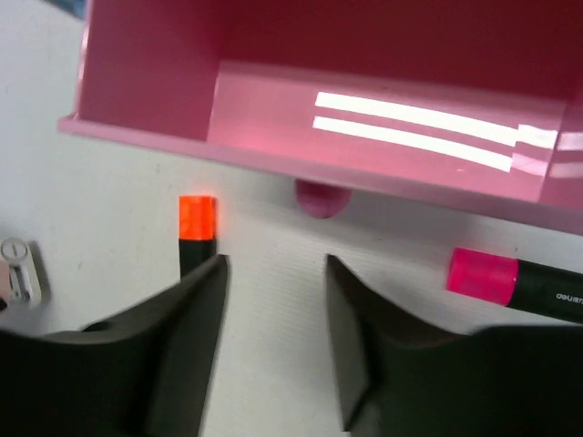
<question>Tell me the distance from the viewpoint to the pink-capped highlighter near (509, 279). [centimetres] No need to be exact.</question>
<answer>19 cm or so.</answer>
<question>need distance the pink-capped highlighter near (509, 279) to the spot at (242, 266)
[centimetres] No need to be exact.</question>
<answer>Around 17 cm, point to point.</answer>
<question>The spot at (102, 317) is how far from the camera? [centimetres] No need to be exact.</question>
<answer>It's 32 cm away.</answer>
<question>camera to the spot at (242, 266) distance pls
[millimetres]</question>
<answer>Somewhere near 265 mm.</answer>
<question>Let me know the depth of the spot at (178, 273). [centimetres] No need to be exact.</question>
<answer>Looks like 29 cm.</answer>
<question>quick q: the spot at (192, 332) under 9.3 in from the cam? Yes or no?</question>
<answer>yes</answer>
